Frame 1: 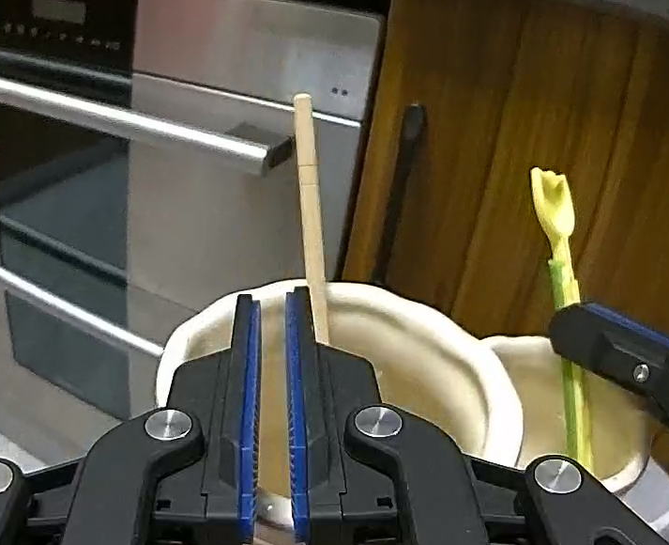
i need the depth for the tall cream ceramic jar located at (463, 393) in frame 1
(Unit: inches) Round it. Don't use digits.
Six inches
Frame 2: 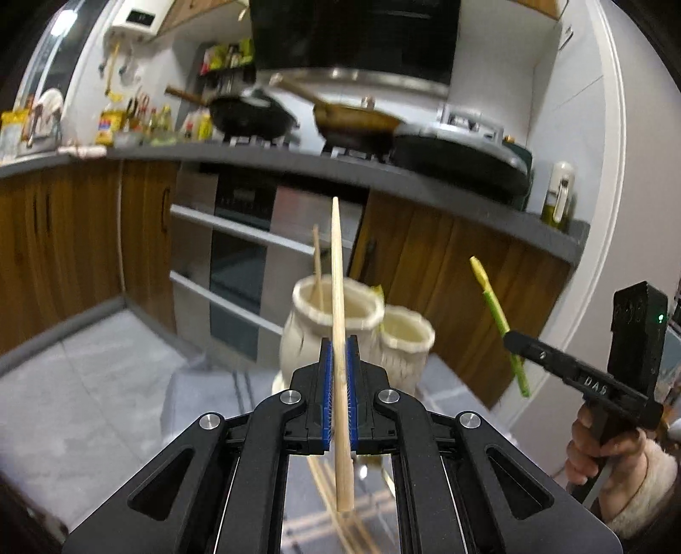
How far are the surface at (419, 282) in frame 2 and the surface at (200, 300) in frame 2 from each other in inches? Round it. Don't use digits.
Twenty-five inches
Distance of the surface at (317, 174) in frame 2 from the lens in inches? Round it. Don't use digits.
Nineteen inches
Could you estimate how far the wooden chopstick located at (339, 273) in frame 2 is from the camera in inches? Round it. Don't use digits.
Six inches
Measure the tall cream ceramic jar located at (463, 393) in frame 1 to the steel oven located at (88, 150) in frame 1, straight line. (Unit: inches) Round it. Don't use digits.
Seventeen inches
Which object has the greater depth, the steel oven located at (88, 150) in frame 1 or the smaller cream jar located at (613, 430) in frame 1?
The steel oven
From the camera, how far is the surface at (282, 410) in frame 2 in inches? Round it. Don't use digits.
Three inches
